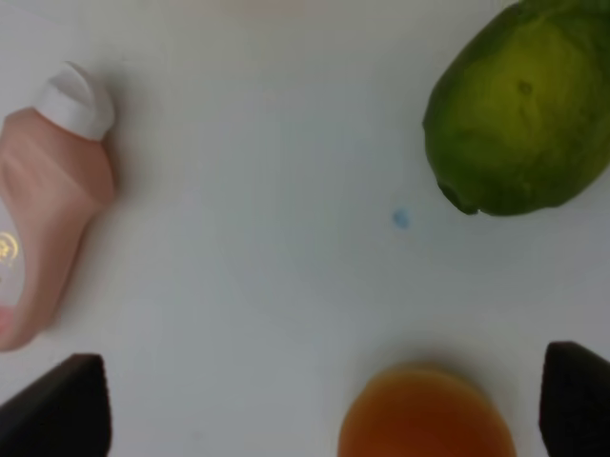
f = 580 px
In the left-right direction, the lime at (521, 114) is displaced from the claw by 7 centimeters to the right.
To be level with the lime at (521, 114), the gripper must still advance 8 centimeters.
